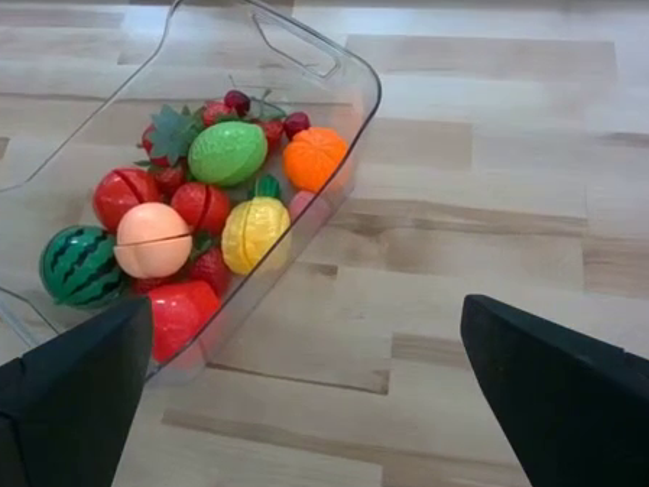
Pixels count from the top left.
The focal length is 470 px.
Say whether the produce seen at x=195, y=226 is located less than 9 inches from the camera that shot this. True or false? false
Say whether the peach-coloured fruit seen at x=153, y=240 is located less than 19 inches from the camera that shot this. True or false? true
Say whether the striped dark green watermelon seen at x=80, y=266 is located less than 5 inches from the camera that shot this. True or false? false
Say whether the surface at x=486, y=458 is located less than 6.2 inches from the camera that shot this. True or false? false
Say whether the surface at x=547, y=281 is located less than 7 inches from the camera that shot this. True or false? false
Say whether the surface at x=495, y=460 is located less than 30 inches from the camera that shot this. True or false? true
